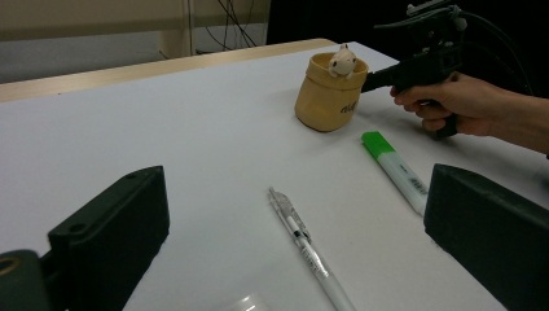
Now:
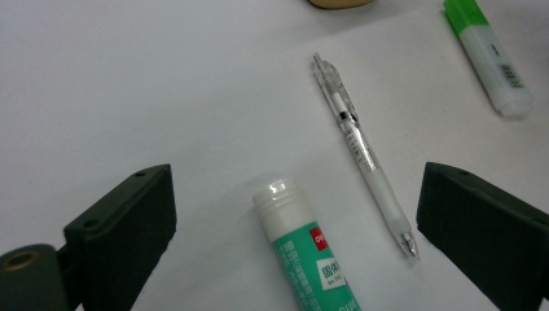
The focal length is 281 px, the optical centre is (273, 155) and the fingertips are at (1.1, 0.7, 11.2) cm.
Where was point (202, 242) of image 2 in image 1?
out of view
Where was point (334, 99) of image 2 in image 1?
[288, 221]
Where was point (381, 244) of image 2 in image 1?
out of view
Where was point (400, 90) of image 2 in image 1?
[340, 206]
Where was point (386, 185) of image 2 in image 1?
[339, 289]
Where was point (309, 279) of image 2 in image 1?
out of view
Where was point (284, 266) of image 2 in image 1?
out of view
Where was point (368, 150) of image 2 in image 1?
[320, 260]
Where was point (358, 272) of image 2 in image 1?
out of view
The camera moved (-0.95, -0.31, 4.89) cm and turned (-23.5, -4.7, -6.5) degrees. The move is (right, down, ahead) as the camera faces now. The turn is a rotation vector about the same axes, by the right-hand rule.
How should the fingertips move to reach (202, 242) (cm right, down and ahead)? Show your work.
Match in image 1: out of view, so can't triangulate
Estimated depth ≈ 14.3 cm
Right of the camera = (x - centre x) * depth / focal length = (202 - 273) * 14.3 / 281 = -3.6 cm
Down from the camera = (y - centre y) * depth / focal length = (242 - 155) * 14.3 / 281 = 4.4 cm
From the fingertips = (right, down, depth) - fingertips = (-3.6, 4.4, 14.3) - (1.1, 0.7, 11.2) = (-4.7, 3.7, 3.1) cm
Would the fingertips close on that exact spot? no
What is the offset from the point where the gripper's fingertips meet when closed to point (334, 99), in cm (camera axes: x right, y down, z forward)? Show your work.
Match in image 1: (288, 221)
Lens distortion: small
Corrected for the turn = (288, 221) rotated by (23.5, 4.7, 6.5) degrees = (310, 107)
Parallax in x = 310 - 334 = -24 px
Pixels from centre = 310 - 273 = 37 px
Depth = (focal length * move right - pixels from centre * move ahead) / parallax = (281 * (-0.95) - 37 * 4.89) / (-24) = (-266.95 - 180.93) / (-24) = -447.88 / (-24) = 18.7 cm
Right of the camera = (x - centre x) * depth / focal length = (334 - 273) * 18.7 / 281 = 4.1 cm
Down from the camera = (y - centre y) * depth / focal length = (99 - 155) * 18.7 / 281 = -3.7 cm
From the fingertips = (right, down, depth) - fingertips = (4.1, -3.7, 18.7) - (1.1, 0.7, 11.2) = (3.0, -4.4, 7.5) cm
Would the fingertips close on that exact spot? no
